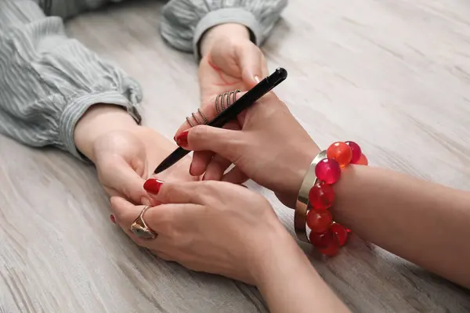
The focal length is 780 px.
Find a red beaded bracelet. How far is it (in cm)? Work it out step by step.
Position in the image: (326, 197)
Edge pixels: (319, 251), (341, 142)
Span in pixels = sqrt((341 - 319)^2 + (251 - 142)^2) = 111 px
Physical span ≈ 8.6 cm
Depth = focal length * physical span / span in pixels = 780 * 8.6 / 111 = 60.4 cm
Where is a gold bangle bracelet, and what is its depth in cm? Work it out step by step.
Position in the image: (305, 199)
Edge pixels: (297, 237), (321, 151)
Span in pixels = sqrt((321 - 297)^2 + (237 - 151)^2) = 89 px
Physical span ≈ 6.9 cm
Depth = focal length * physical span / span in pixels = 780 * 6.9 / 89 = 60.5 cm
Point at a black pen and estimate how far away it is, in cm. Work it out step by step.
Position in the image: (232, 113)
Edge pixels: (153, 172), (285, 70)
Span in pixels = sqrt((285 - 153)^2 + (172 - 70)^2) = 167 px
Physical span ≈ 13.2 cm
Depth = focal length * physical span / span in pixels = 780 * 13.2 / 167 = 61.7 cm
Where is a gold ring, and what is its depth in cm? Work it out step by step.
Position in the image: (142, 227)
Edge pixels: (142, 209), (146, 239)
Span in pixels = sqrt((146 - 142)^2 + (239 - 209)^2) = 30 px
Physical span ≈ 2.4 cm
Depth = focal length * physical span / span in pixels = 780 * 2.4 / 30 = 62.4 cm
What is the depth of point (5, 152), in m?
0.738
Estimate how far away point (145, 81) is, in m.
0.804
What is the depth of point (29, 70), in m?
0.759
